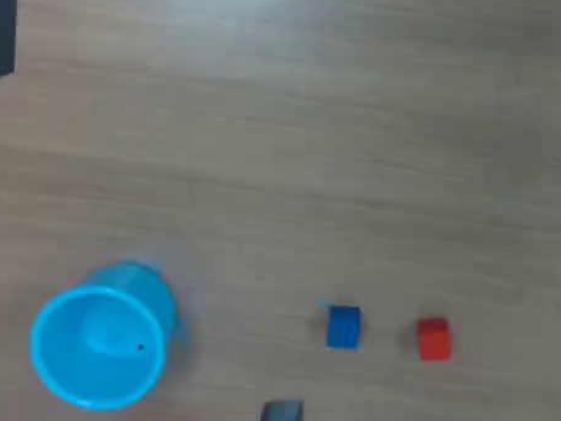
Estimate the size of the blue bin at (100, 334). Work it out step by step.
Real size ~ 9.6 cm
Opposite edges: (75, 288), (145, 393)
Size in pixels = sqrt((145 - 75)**2 + (393 - 288)**2) = 126 px
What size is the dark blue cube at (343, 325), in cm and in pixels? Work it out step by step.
Real size ~ 3.5 cm
Opposite edges: (343, 306), (343, 348)
Size in pixels = 348 - 306 = 42 px
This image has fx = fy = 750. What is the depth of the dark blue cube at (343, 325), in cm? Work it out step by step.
Depth = focal length * real size / size in pixels = 750 * 3.5 / 42 = 62.5 cm
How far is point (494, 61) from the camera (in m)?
0.600
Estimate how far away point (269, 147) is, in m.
0.612
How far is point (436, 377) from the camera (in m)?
0.658
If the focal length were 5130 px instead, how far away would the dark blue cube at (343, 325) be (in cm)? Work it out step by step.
Depth = focal length * real size / size in pixels = 5130 * 3.5 / 42 = 427.5 cm
